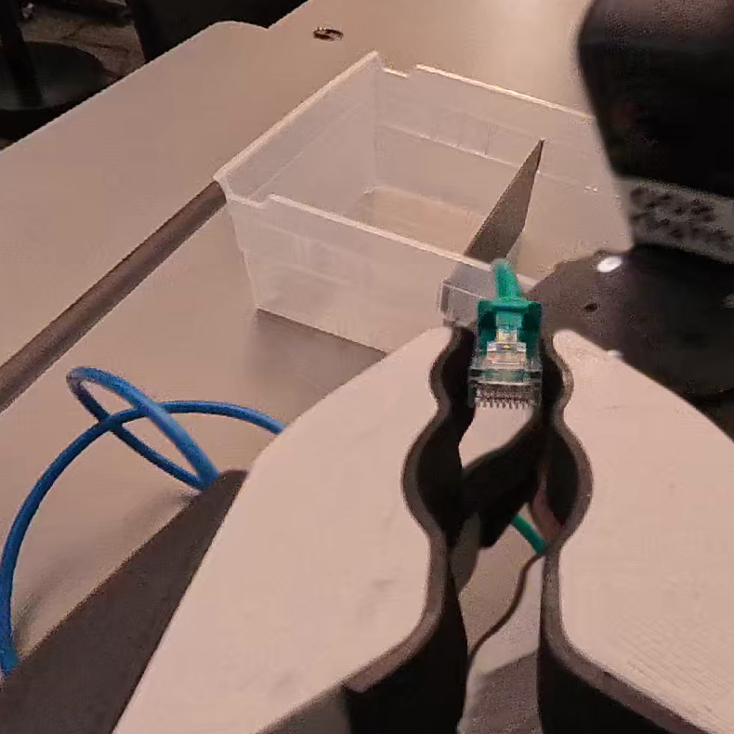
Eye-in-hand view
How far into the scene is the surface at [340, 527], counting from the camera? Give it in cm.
8.7
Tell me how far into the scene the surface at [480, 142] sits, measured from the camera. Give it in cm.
58.1
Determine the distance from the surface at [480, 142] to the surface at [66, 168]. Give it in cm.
32.0
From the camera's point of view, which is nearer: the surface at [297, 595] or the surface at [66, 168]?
surface at [297, 595]
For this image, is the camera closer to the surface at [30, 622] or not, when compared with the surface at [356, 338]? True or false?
True
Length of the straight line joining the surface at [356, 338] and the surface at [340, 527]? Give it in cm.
41.6
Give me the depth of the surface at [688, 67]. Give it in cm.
15.1
